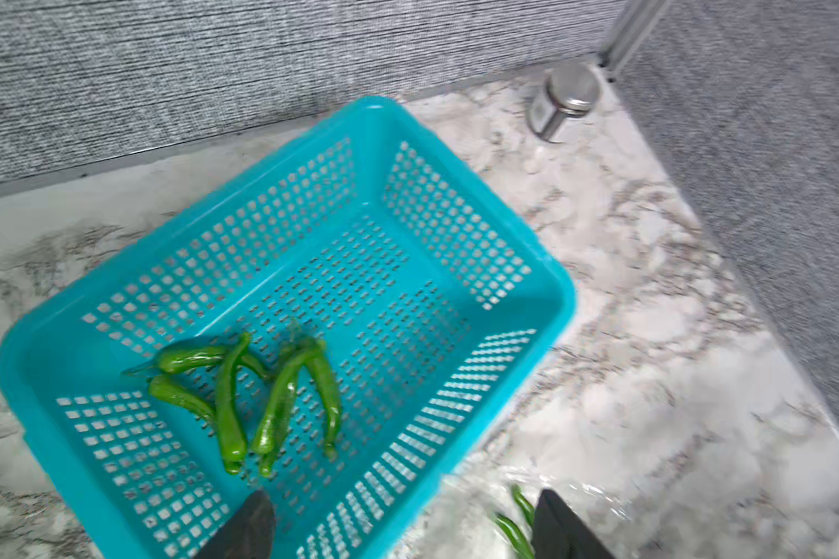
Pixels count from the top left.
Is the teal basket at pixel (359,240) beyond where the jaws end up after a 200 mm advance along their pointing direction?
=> yes
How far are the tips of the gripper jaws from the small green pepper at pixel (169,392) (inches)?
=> 11.2
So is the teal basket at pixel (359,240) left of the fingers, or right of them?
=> left
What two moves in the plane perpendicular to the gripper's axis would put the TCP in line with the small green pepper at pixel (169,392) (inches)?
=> left: 7.4 and down: 4.6
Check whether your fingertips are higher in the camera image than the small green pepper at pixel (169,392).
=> no
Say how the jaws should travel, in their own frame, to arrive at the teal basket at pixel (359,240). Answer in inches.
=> left: 1.4, down: 1.7 and forward: 12.8
